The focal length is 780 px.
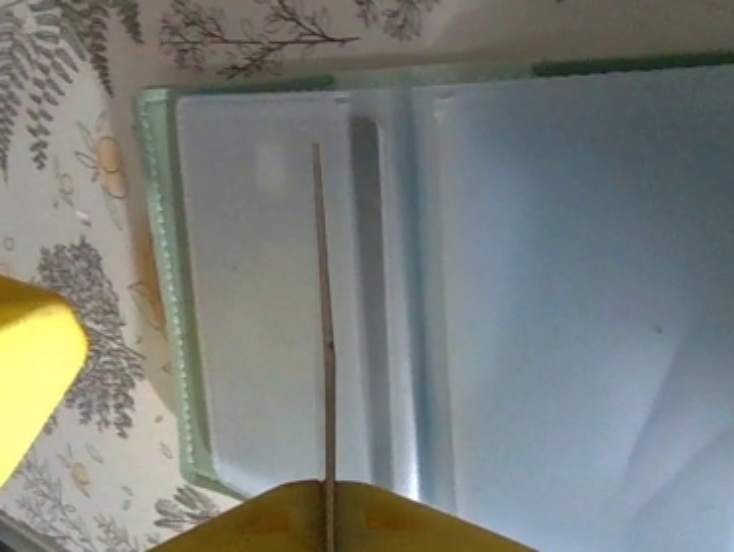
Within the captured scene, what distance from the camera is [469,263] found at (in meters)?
0.143

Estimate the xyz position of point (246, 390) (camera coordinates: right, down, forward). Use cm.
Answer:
(-3.0, 2.8, 19.2)

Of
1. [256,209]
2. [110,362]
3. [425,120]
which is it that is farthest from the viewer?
[110,362]

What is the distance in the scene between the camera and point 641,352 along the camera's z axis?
13.2cm

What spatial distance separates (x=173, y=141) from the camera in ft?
0.618

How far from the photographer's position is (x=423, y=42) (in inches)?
5.61

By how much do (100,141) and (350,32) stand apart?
0.299 feet

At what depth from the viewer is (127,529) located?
0.249 meters

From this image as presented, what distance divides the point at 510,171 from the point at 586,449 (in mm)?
52

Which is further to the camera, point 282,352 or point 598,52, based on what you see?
point 282,352

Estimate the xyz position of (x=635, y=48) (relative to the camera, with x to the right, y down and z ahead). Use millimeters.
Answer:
(42, -36, 121)

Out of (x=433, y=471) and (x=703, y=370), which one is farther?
(x=433, y=471)

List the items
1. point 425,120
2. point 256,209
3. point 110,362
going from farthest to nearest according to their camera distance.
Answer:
point 110,362 → point 256,209 → point 425,120

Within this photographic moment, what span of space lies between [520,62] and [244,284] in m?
0.083

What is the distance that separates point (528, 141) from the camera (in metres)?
0.134

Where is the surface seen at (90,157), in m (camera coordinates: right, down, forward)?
(-0.078, -0.033, 0.213)

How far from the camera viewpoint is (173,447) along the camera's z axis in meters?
0.223

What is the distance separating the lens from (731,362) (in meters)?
0.125

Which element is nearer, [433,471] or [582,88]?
[582,88]

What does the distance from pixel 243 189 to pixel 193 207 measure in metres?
0.020

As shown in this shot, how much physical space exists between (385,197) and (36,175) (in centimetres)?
13.3

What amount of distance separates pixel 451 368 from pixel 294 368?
0.142 feet

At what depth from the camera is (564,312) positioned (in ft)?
0.446
